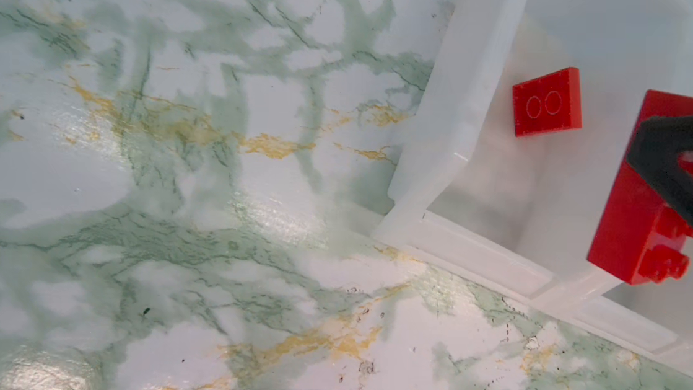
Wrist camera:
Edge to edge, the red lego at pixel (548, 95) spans 3.2 centimeters.
